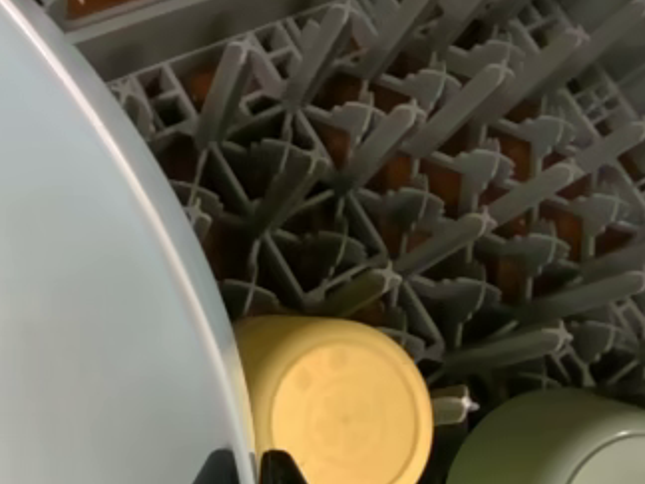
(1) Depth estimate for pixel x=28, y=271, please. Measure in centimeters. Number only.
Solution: 11.3
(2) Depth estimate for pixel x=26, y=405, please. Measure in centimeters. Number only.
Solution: 12.2
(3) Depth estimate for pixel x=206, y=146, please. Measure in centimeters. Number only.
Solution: 31.9
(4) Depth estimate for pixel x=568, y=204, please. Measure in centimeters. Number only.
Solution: 38.7
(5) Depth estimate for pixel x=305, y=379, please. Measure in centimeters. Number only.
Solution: 18.1
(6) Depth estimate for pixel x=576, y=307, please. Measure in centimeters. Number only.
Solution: 35.7
